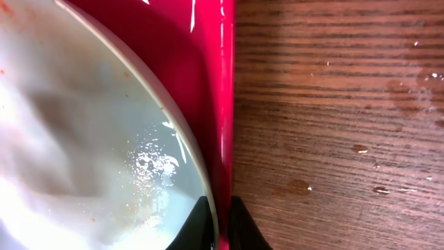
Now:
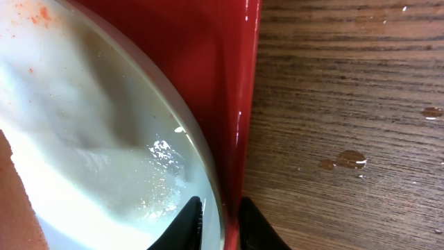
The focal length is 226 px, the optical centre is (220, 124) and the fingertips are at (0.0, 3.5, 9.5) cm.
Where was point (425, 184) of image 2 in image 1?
[362, 209]
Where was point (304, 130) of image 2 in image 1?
[257, 162]
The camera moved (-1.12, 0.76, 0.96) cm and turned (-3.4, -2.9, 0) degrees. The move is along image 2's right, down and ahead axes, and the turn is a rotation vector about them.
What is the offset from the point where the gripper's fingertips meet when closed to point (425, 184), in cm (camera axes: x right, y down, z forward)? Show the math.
Match in image 1: (362, 209)
Lens distortion: small
Without the rotation = (362, 209) rotated by (3.4, 2.9, 0) degrees = (375, 197)
Shift in x = 375 − 425 = -50 px
Pixels from centre = 375 − 220 = 155 px
Depth = (focal length × move right − pixels from centre × move ahead) ÷ shift = (226 × (-1.12) − 155 × 0.96) ÷ (-50) = (-253.12 − 148.8) ÷ (-50) = -401.92 ÷ (-50) = 8.0 cm
Right of the camera = (x − centre x) × depth ÷ focal length = (425 − 220) × 8.0 ÷ 226 = 7.3 cm
Down from the camera = (y − centre y) × depth ÷ focal length = (184 − 124) × 8.0 ÷ 226 = 2.1 cm
Offset = (right, down, depth) − fingertips = (7.3, 2.1, 8.0) − (0.0, 3.5, 9.5) = (7.3, -1.4, -1.5) cm
Between the fingers? no
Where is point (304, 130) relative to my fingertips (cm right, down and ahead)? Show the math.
Match in image 1: (257, 162)
Lens distortion: small
Without the rotation = (257, 162) rotated by (3.4, 2.9, 0) degrees = (269, 149)
Shift in x = 269 − 304 = -35 px
Pixels from centre = 269 − 220 = 49 px
Depth = (focal length × move right − pixels from centre × move ahead) ÷ shift = (226 × (-1.12) − 49 × 0.96) ÷ (-35) = (-253.12 − 47.04) ÷ (-35) = -300.16 ÷ (-35) = 8.6 cm
Right of the camera = (x − centre x) × depth ÷ focal length = (304 − 220) × 8.6 ÷ 226 = 3.2 cm
Down from the camera = (y − centre y) × depth ÷ focal length = (130 − 124) × 8.6 ÷ 226 = 0.2 cm
Offset = (right, down, depth) − fingertips = (3.2, 0.2, 8.6) − (0.0, 3.5, 9.5) = (3.2, -3.3, -0.9) cm
Between the fingers? no
